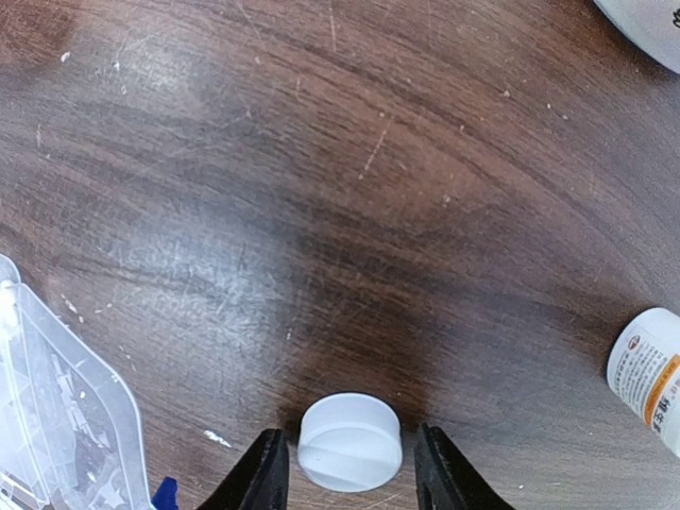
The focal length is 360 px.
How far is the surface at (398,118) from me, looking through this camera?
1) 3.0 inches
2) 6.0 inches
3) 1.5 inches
1)
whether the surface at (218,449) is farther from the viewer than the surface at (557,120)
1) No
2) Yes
2)
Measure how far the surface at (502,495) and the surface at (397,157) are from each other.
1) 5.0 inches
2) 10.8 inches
1)
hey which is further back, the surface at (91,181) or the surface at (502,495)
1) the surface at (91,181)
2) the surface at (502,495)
2)
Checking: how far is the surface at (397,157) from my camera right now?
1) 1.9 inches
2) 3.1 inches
2)
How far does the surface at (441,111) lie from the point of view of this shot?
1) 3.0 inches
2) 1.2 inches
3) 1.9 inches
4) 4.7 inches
1)
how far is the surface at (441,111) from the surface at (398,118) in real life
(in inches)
0.4 inches
